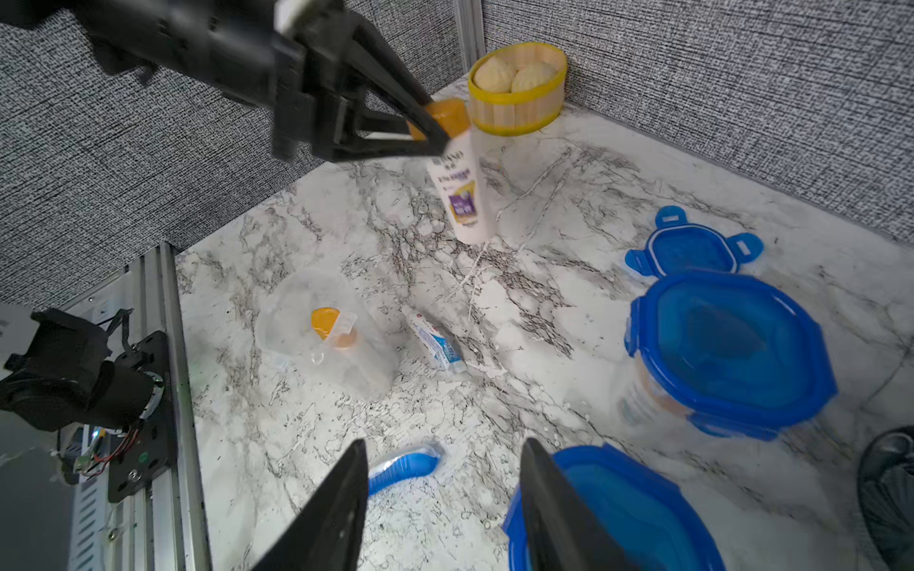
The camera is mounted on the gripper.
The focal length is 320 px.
Q1. Does the end effector need a leftward or rightward shift to align with the toothpaste tube?
A1. left

Q2. Does the end effector need a leftward or rightward shift to align with the blue-lidded cup?
A2. right

Q3. Based on the hand-eye camera, up or down to aim at the white bottle?
A3. up

Q4. For alignment with the blue-lidded cup, how much vertical motion in the tool frame does the gripper need in inches? A rough figure will do.
A4. 3 inches down

Q5. Tell me the along-axis distance from the gripper's tips to the toothpaste tube. Give it in inches. A rough figure will do.
A5. 9 inches

